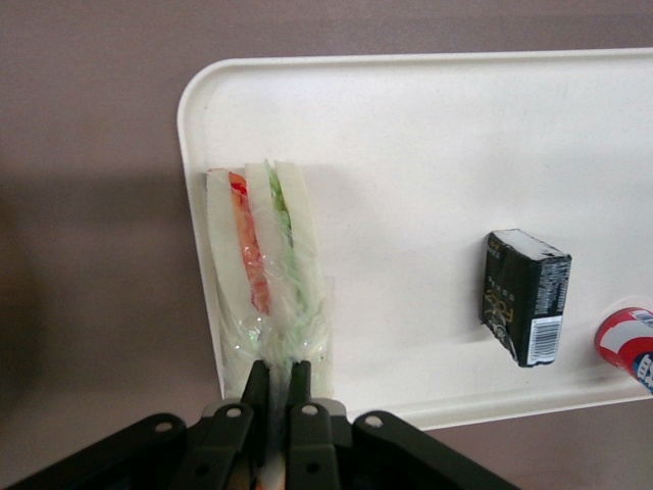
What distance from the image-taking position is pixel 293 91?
0.738ft

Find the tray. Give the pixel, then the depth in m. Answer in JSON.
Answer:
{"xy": [449, 143], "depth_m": 0.247}

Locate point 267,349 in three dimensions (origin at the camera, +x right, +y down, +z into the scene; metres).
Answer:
(-0.026, 0.042, 0.167)

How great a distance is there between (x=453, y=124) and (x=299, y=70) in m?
0.10

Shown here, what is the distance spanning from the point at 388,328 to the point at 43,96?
9.94 inches

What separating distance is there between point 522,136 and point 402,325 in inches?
5.92

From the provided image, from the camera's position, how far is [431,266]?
276mm

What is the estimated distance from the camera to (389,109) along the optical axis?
0.23m

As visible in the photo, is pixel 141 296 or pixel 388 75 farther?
pixel 141 296

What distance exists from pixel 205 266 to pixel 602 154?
273mm

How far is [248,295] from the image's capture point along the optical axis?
0.595 ft

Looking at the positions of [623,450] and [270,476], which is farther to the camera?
[623,450]

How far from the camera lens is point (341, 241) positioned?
0.851 ft

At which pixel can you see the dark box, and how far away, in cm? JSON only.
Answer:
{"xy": [528, 296], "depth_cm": 23.7}

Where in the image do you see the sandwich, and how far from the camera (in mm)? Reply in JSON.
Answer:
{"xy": [267, 267], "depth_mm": 189}

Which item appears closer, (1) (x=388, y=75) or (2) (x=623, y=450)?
(1) (x=388, y=75)

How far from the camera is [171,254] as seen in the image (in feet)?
0.82

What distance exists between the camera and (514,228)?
27.4 centimetres

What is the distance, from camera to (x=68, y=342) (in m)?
0.26

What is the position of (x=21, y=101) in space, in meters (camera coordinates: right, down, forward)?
(-0.164, -0.079, 0.211)
